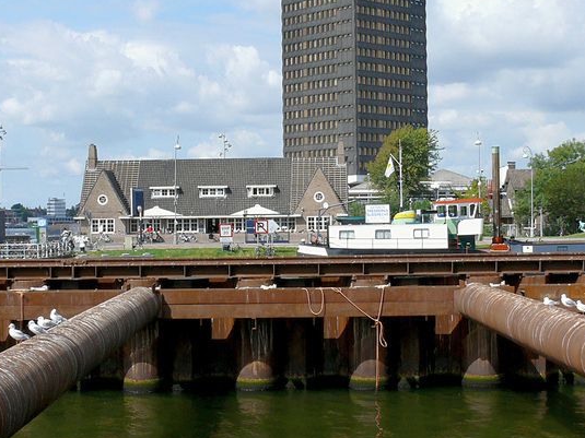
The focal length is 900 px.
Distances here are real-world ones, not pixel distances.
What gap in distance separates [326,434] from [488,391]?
5.38 metres

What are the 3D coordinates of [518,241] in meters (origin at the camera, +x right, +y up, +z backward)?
(15.41, -1.57, -61.14)

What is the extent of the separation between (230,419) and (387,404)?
3.89 m

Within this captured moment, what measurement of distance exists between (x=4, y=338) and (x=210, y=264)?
7.06 meters

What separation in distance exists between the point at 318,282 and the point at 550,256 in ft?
27.8

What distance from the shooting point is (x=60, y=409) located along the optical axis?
21664 millimetres

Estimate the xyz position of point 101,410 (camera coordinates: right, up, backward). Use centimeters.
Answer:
(-452, -452, -2143)

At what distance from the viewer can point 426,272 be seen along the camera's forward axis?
27.2 metres

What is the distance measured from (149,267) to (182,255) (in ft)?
149

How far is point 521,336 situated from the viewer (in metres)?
16.5

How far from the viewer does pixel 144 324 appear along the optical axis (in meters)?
19.9

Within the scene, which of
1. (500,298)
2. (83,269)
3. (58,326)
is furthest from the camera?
(83,269)

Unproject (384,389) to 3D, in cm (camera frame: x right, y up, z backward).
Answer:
(234, -434, -2300)

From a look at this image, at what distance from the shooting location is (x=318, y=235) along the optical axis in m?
78.5

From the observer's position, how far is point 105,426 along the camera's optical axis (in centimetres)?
1991

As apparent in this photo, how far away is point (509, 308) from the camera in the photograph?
714 inches

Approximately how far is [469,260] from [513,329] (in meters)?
10.7

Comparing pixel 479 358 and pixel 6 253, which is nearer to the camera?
pixel 479 358

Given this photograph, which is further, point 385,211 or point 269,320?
point 385,211

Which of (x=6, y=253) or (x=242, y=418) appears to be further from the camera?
(x=6, y=253)

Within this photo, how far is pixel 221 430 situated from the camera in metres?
19.4

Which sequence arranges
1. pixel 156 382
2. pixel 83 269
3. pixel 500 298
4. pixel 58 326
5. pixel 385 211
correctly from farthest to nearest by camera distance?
1. pixel 385 211
2. pixel 83 269
3. pixel 156 382
4. pixel 500 298
5. pixel 58 326

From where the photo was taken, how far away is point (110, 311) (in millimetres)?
17717
